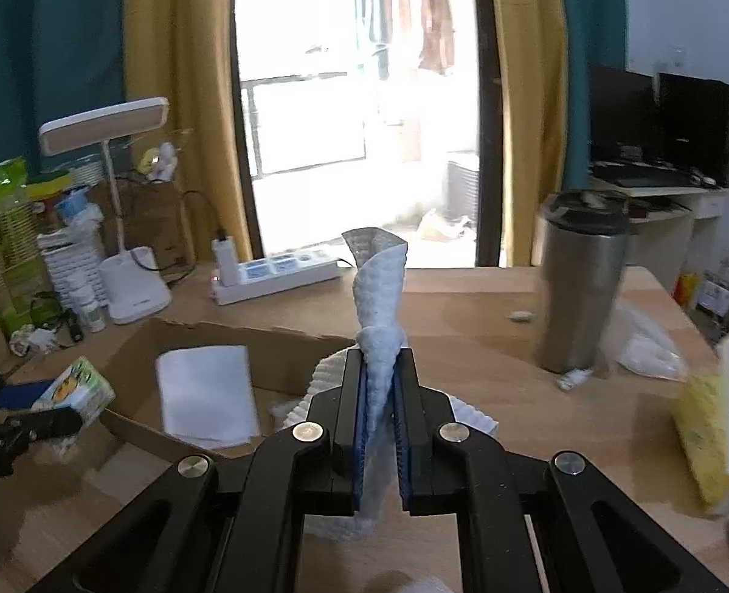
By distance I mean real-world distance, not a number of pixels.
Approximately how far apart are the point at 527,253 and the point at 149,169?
37.10 inches

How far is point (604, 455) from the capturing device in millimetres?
240

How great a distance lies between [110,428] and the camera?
0.279 meters

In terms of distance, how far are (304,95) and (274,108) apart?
0.623 feet

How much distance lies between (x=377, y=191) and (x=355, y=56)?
2.987 ft

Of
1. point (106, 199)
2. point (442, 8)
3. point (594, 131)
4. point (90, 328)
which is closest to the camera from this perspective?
point (90, 328)

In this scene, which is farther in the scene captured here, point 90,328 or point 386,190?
point 386,190

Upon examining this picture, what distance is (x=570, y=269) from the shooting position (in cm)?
27.6

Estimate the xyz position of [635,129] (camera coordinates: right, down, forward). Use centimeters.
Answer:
(115.2, -67.7, 116.2)

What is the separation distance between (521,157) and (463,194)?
4.315 feet

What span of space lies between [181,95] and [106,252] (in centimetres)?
32.2

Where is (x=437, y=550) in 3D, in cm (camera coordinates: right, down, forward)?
(4.6, 17.2, 20.6)

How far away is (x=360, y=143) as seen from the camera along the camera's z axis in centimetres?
201.9

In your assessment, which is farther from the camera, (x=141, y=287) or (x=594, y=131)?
(x=594, y=131)

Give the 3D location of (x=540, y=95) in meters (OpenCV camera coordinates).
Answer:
(0.448, -0.500, 0.774)

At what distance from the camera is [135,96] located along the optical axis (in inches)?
20.62

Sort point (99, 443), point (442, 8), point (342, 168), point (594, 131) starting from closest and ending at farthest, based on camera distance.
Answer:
point (99, 443)
point (594, 131)
point (442, 8)
point (342, 168)

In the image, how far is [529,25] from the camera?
681mm

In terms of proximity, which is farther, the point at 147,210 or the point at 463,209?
the point at 463,209

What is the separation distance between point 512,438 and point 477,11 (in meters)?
1.210

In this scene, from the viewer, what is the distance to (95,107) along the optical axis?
1.796ft

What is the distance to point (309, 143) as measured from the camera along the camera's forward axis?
202.3 cm

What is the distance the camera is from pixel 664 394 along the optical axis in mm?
270
